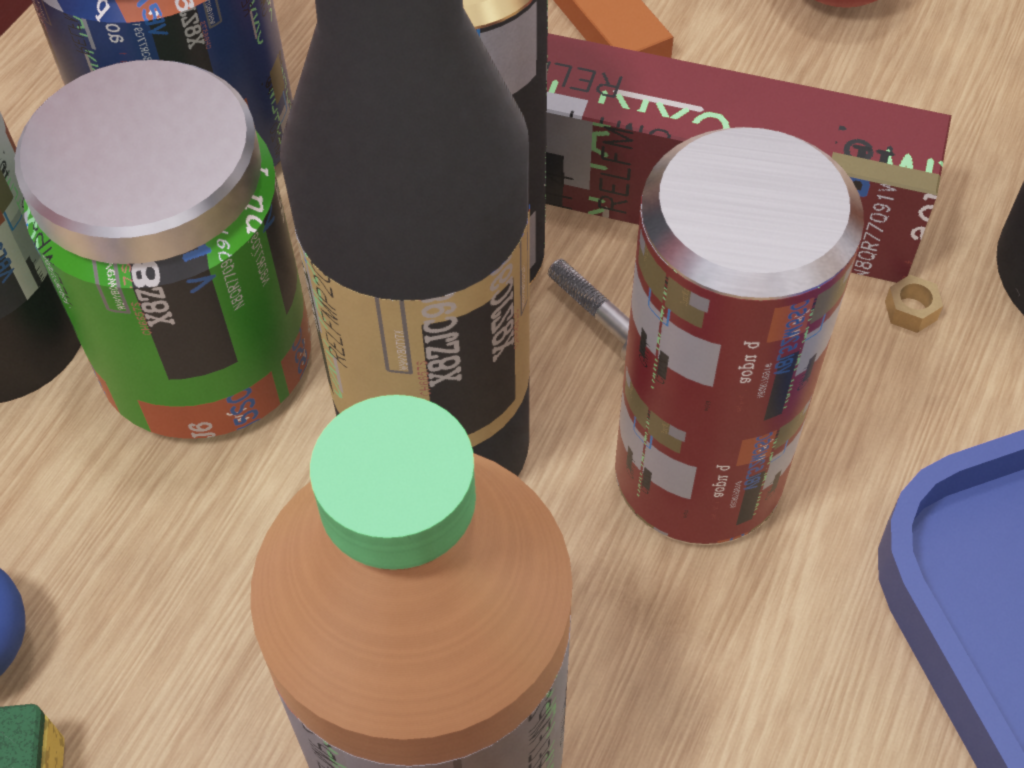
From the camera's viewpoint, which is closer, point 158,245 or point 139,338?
point 158,245

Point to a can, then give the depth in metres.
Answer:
(729,326), 0.333 metres

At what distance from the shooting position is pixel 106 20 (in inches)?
16.91

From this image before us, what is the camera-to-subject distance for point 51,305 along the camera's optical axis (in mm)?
450

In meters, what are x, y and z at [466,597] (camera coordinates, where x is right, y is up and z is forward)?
(-0.009, -0.041, 0.272)

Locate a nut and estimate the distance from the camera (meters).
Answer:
[918, 293], 0.479 meters

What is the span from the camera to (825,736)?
1.310 ft

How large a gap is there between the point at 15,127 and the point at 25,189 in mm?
171

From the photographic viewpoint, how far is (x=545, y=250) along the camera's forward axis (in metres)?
0.496

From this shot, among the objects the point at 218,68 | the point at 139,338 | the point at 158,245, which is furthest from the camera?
the point at 218,68

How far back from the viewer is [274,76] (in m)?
0.487

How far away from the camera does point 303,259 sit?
1.170 feet

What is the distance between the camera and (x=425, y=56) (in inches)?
11.69

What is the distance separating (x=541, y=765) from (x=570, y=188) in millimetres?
225

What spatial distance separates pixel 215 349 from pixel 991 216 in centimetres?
27.8

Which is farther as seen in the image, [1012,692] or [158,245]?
[1012,692]

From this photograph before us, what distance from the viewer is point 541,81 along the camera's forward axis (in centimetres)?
41.1

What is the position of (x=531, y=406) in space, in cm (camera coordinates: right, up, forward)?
(0.6, -0.7, 46.1)

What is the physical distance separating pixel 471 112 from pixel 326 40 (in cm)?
3.5
